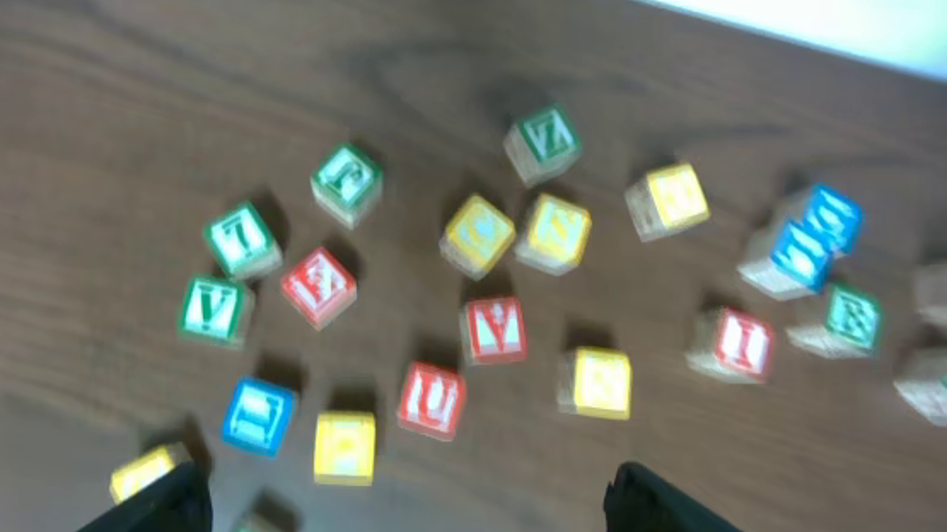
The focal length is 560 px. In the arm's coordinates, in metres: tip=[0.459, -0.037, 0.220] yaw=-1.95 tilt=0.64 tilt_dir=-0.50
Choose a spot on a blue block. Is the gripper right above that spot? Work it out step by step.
Blue block: at (261, 403)
Going straight down, the gripper lands at: (368, 432)
Gap right in the picture ≈ -0.055 m
Gap up in the picture ≈ 0.015 m
Picture right, in the arm's axes = (cos(yaw), sin(yaw)) = (cos(-1.95), sin(-1.95)) = (-0.370, -0.929)
Picture up, in the arm's axes = (-sin(yaw), cos(yaw)) = (0.929, -0.370)
Move = gap right × picture right + gap up × picture up = -0.055 × (-0.370, -0.929) + 0.015 × (0.929, -0.370) = (0.034, 0.046) m
New position = tip + move = (0.459, -0.037) + (0.034, 0.046) = (0.493, 0.009) m
Distance to move = √(0.034² + 0.046²) = 0.057 m
Lined up (within 0.02 m)? 0.057 ≥ 0.02, so no
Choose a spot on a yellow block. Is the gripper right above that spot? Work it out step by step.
Yellow block: at (345, 428)
Going straight down, the gripper lands at: (368, 432)
Gap right in the picture ≈ -0.012 m
Gap up in the picture ≈ 0.002 m
Picture right, in the arm's axes = (cos(yaw), sin(yaw)) = (cos(-1.95), sin(-1.95)) = (-0.370, -0.929)
Picture up, in the arm's axes = (-sin(yaw), cos(yaw)) = (0.929, -0.370)
Move = gap right × picture right + gap up × picture up = -0.012 × (-0.370, -0.929) + 0.002 × (0.929, -0.370) = (0.006, 0.010) m
New position = tip + move = (0.459, -0.037) + (0.006, 0.010) = (0.465, -0.027) m
Distance to move = √(0.006² + 0.010²) = 0.012 m
Lined up (within 0.02 m)? 0.012 < 0.02, so yes
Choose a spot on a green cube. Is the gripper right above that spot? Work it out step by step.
Green cube: at (345, 181)
Going straight down, the gripper lands at: (368, 432)
Gap right in the picture ≈ -0.015 m
Gap up in the picture ≈ 0.136 m
Picture right, in the arm's axes = (cos(yaw), sin(yaw)) = (cos(-1.95), sin(-1.95)) = (-0.370, -0.929)
Picture up, in the arm's axes = (-sin(yaw), cos(yaw)) = (0.929, -0.370)
Move = gap right × picture right + gap up × picture up = -0.015 × (-0.370, -0.929) + 0.136 × (0.929, -0.370) = (0.132, -0.036) m
New position = tip + move = (0.459, -0.037) + (0.132, -0.036) = (0.591, -0.073) m
Distance to move = √(0.132² + (-0.036)²) = 0.137 m
Lined up (within 0.02 m)? 0.137 ≥ 0.02, so no
